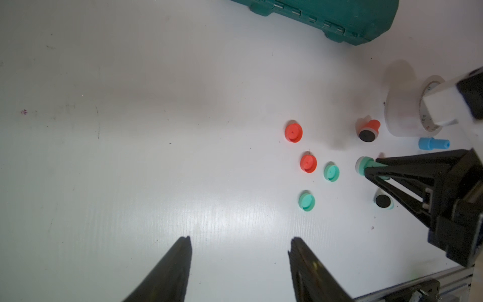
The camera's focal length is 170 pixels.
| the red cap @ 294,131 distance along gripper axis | 174 millimetres |
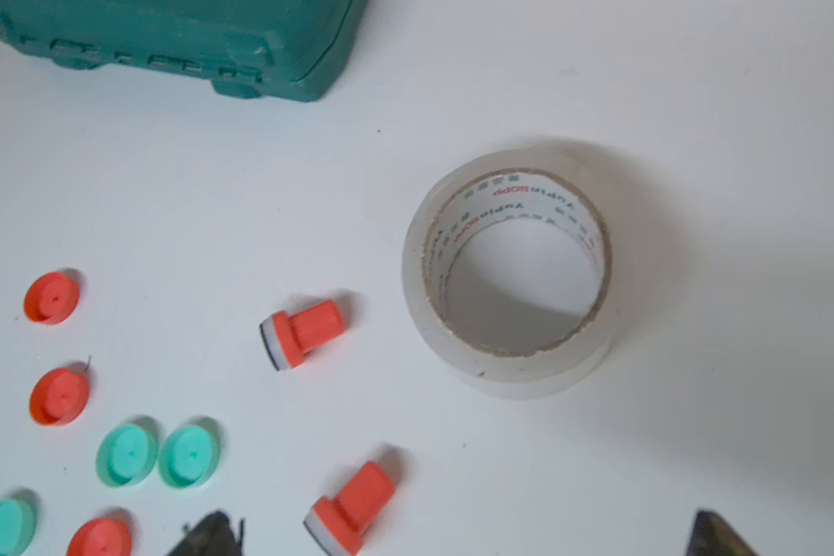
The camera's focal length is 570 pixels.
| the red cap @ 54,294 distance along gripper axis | 203 millimetres |
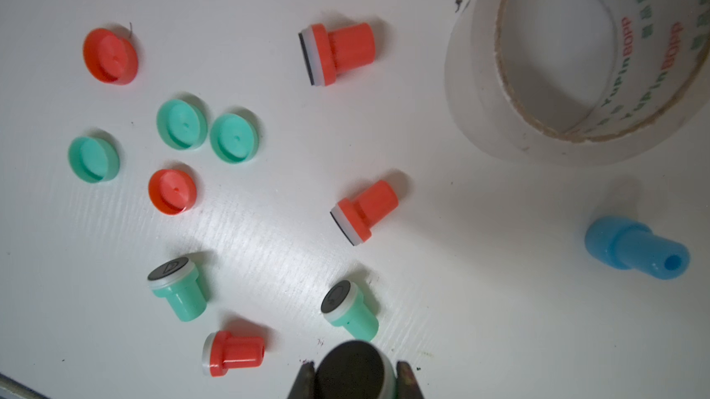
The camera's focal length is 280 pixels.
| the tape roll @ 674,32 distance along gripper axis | 74 millimetres |
